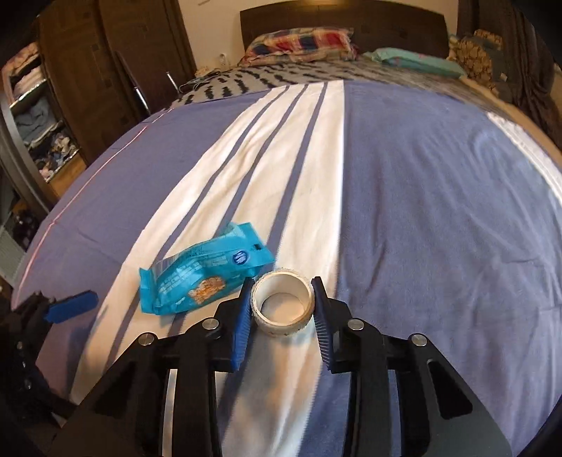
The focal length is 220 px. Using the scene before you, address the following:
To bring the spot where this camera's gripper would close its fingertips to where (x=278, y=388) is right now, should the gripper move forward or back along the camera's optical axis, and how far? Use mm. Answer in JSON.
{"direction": "back", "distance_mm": 34}

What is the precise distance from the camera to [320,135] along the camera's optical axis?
10.29 inches

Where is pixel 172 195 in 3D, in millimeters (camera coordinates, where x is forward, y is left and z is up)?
(235, 130, 42)

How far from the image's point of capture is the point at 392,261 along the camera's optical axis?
0.430ft

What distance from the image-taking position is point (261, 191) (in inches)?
8.05

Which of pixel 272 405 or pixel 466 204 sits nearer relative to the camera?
pixel 272 405

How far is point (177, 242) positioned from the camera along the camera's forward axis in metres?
0.183

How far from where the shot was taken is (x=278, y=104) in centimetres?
38.5

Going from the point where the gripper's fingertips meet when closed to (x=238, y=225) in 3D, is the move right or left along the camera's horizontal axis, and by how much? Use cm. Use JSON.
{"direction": "left", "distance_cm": 2.9}

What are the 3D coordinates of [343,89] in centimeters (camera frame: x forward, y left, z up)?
(40.6, -14.4, 32.5)

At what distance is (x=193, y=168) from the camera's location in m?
0.269

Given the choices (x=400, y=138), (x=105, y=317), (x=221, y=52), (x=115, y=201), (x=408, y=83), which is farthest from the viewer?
(x=221, y=52)

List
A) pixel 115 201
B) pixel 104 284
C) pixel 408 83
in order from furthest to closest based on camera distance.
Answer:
pixel 408 83, pixel 115 201, pixel 104 284

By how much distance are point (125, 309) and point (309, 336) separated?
0.152 m

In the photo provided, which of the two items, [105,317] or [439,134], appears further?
[439,134]

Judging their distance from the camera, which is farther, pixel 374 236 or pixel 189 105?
pixel 189 105

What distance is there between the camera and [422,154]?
0.672ft

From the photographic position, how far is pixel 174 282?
0.125m

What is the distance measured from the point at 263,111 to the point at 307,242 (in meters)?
0.323

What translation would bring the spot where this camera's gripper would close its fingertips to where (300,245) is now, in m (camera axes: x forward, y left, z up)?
(0.025, -0.013, 0.026)

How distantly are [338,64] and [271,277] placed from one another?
1052mm

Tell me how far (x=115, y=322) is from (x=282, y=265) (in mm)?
154

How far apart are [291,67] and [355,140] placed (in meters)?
0.893

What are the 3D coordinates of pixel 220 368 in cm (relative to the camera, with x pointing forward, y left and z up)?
(6.3, 2.1, -4.8)

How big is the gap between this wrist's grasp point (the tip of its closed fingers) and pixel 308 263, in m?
0.027

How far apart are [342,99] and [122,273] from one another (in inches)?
17.71

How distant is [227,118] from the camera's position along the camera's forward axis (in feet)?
1.266
